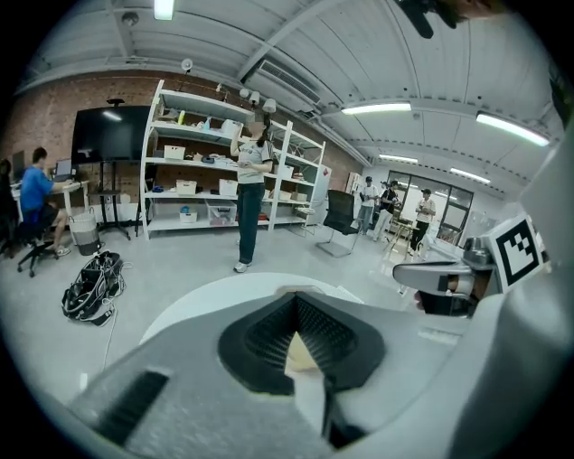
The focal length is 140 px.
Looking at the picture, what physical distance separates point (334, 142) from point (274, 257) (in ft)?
11.90

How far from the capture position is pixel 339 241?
2.60 m

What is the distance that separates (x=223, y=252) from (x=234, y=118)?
1.99 meters

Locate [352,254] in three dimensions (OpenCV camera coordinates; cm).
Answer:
(113.1, 43.3, 219.1)

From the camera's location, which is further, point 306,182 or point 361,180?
point 361,180

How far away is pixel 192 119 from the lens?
1.48m

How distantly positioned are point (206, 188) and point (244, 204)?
1.24 meters

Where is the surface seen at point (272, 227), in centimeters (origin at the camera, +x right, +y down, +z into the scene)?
(-26.2, -4.1, 246.2)

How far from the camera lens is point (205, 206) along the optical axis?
83.81 inches

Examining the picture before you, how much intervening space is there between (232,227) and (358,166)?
5058 mm

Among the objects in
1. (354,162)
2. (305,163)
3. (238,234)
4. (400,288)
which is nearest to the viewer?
(400,288)

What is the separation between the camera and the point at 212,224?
175.3cm

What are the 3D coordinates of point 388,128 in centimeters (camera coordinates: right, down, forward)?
(236.7, -236.3, 228.1)

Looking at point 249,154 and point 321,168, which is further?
point 321,168

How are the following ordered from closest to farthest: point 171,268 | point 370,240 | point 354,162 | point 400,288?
1. point 171,268
2. point 400,288
3. point 370,240
4. point 354,162

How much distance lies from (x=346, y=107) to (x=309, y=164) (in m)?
1.34

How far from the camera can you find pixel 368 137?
3098 mm

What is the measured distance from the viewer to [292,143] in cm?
257.4

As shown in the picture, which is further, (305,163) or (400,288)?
(305,163)

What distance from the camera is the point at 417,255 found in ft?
8.26

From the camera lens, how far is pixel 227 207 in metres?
1.76

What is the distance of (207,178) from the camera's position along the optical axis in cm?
196.4

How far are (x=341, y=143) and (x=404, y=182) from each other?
3108 millimetres
